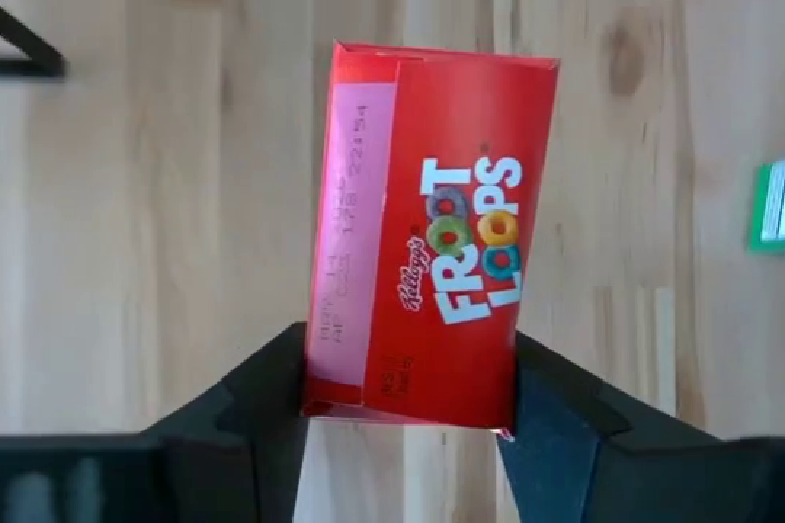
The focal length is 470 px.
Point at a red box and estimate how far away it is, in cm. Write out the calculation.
Position in the image: (438, 114)
Edge pixels: (413, 422), (445, 53)
Span in the image = √((445 - 413)² + (422 - 53)²) = 370 px
True span ≈ 6.3 cm
Depth = focal length · true span / span in the image = 470 · 6.3 / 370 = 8.0 cm
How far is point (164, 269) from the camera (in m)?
0.223
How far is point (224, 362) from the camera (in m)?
0.223
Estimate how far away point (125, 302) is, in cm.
22.2
